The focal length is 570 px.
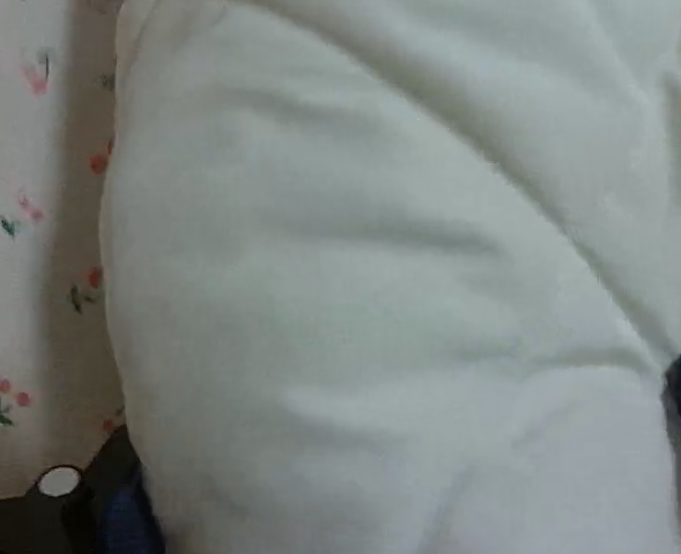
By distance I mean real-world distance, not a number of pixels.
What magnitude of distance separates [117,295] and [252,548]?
45 mm

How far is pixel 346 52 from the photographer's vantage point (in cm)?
8.8

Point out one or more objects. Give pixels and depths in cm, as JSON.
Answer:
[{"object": "white padded coat", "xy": [452, 159], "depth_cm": 8.8}]

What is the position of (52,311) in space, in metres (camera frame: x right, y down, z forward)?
(-0.083, 0.012, 0.148)

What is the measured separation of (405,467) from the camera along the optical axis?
7.7cm

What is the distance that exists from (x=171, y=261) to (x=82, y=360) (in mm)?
83

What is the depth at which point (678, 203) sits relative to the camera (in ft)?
0.331

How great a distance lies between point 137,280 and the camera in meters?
0.088

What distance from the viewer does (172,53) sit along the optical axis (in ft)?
0.306

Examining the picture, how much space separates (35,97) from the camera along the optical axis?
0.545 ft

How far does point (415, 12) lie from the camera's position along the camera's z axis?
0.087 meters

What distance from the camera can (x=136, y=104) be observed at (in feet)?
0.310

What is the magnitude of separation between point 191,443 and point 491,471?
0.045 metres

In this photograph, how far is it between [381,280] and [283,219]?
1.7 centimetres

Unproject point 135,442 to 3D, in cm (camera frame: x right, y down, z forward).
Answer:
(-3.6, 2.9, 9.2)
